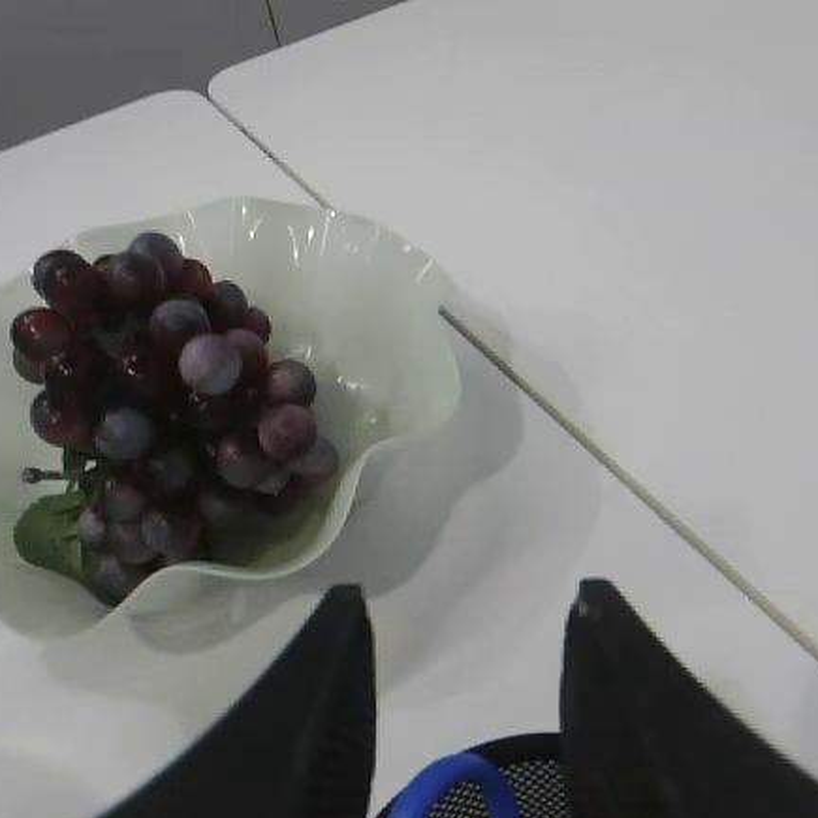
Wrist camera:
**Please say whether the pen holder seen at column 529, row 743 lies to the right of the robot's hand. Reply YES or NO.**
YES

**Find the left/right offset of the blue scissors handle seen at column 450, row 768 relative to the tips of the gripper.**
0.2 centimeters to the left

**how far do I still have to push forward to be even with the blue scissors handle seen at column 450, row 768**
around 3.0 centimeters

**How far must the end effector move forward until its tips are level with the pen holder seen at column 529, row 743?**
around 3.6 centimeters

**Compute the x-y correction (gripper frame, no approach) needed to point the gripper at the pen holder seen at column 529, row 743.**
1.3 centimeters to the right and 5.8 centimeters down

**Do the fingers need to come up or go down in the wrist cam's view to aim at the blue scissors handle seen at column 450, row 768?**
down

